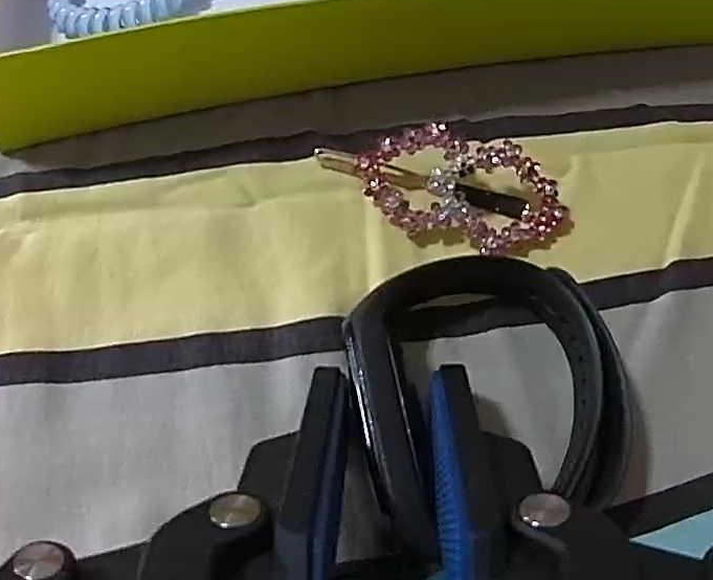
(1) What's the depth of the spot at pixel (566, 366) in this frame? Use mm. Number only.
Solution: 134
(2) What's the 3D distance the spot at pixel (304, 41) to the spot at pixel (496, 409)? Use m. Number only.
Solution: 0.097
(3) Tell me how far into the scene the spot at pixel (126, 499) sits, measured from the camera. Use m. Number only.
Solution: 0.120
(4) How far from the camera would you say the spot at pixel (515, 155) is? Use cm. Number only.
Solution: 14.5
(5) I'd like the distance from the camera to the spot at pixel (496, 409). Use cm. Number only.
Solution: 13.0
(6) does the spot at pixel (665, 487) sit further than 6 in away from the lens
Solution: No
